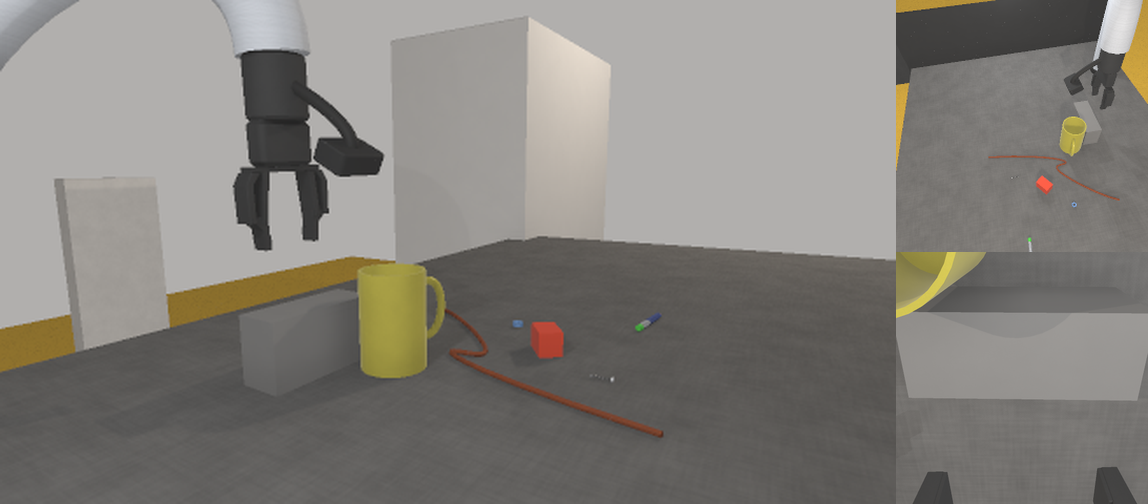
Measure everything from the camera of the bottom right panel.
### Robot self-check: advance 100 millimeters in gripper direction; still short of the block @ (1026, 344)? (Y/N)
N

